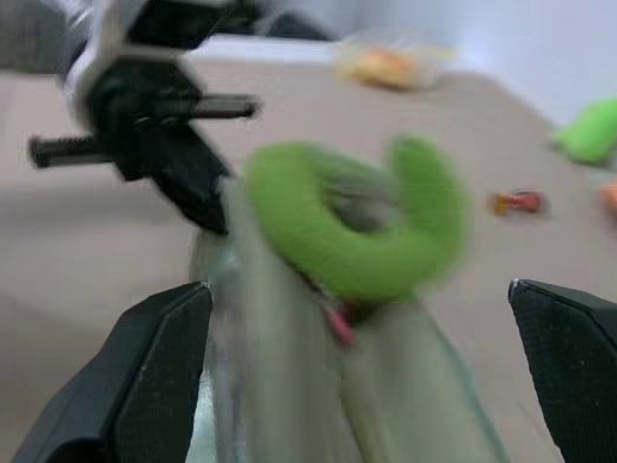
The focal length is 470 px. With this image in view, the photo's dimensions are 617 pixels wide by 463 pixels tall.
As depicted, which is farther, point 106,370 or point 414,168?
point 414,168

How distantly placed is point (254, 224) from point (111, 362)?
0.088 m

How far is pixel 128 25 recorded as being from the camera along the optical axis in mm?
212

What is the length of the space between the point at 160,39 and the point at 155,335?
0.623ft

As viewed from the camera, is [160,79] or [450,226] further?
[160,79]

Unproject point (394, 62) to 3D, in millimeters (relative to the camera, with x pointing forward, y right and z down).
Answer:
(744, 134, -263)

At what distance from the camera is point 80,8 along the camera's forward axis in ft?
0.838

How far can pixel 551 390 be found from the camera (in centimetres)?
8.6

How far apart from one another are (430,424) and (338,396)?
0.085 feet

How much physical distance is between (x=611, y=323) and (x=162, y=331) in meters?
0.071

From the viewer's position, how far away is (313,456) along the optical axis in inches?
4.51

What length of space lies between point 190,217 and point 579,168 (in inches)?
23.75

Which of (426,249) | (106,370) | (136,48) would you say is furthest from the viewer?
(136,48)

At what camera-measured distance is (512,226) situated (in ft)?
1.607

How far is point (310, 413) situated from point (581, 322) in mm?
70

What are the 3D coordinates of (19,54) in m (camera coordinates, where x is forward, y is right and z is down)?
(0.260, -0.156, -0.096)

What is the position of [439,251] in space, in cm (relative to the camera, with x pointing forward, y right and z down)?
(13.5, 3.8, 0.6)

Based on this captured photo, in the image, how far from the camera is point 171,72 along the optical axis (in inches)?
9.51

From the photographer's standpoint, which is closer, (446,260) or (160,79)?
(446,260)

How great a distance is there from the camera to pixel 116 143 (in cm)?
23.4

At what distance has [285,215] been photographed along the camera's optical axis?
14.0cm

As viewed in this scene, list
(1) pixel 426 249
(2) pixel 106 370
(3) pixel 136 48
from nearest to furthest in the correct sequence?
(2) pixel 106 370
(1) pixel 426 249
(3) pixel 136 48

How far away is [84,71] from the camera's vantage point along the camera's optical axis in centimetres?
23.1
